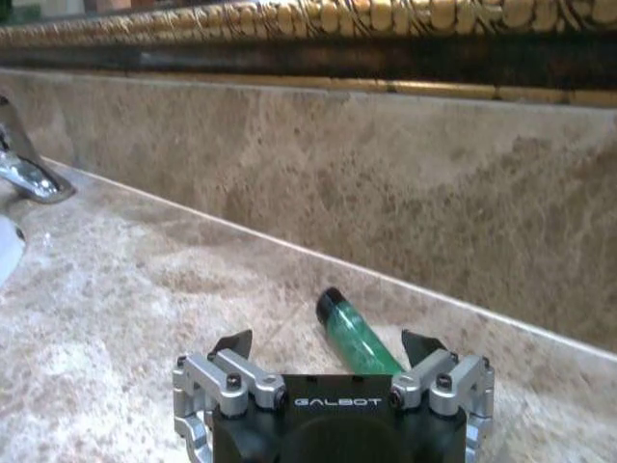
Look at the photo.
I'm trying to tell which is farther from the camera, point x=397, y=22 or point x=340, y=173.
point x=340, y=173
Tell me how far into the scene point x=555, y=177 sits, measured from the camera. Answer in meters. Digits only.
0.199
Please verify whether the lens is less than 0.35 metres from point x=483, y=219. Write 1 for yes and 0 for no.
1
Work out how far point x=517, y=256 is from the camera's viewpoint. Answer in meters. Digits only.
0.226
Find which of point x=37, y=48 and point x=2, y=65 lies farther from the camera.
point x=2, y=65
